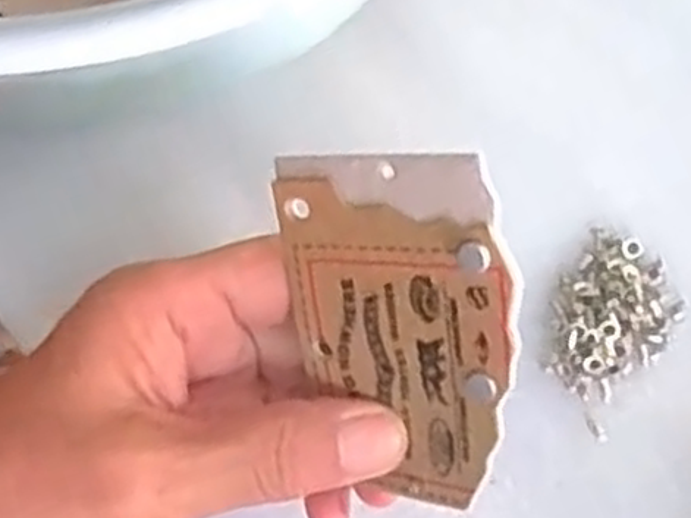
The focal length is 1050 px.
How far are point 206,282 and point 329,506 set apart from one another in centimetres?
6.7

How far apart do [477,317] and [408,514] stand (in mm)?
83

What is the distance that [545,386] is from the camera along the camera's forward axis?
30.8 centimetres

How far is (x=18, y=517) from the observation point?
8.79 inches

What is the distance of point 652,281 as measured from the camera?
32.3 cm

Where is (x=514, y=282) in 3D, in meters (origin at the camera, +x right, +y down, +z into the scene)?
(0.036, 0.005, 0.223)

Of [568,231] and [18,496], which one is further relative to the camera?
[568,231]

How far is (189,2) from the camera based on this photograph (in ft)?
0.787

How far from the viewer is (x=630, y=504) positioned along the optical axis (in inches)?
11.66

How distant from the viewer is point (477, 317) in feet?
0.753

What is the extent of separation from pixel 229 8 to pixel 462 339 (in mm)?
92

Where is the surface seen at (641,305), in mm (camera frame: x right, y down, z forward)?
(89, 14, 316)

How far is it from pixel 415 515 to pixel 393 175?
10.6 cm

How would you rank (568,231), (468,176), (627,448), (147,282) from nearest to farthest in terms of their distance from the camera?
(468,176) → (147,282) → (627,448) → (568,231)

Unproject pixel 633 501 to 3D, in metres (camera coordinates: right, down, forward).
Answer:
(0.081, 0.068, 0.297)

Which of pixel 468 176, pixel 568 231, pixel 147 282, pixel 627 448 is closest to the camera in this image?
pixel 468 176

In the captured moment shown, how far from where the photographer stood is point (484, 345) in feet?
0.757

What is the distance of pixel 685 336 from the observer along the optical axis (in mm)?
321

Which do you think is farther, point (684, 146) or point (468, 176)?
point (684, 146)

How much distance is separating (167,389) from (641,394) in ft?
0.478

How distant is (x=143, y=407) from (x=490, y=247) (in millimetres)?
86

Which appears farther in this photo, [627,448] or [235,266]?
[627,448]

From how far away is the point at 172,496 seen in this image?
0.226 meters
